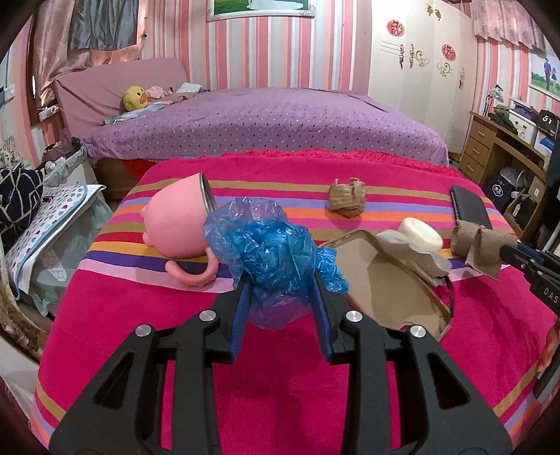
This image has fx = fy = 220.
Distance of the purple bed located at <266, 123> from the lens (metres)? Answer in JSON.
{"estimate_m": 0.832}
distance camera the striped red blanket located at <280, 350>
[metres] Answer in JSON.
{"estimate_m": 0.140}
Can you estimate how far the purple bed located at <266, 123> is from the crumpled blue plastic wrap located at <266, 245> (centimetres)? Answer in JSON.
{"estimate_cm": 83.7}
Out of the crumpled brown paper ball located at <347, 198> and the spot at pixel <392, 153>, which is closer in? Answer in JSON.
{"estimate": "crumpled brown paper ball located at <347, 198>"}
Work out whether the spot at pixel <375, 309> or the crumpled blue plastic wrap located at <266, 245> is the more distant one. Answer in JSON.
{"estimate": "spot at pixel <375, 309>"}
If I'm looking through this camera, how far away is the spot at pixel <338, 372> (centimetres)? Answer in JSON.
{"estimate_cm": 12.4}
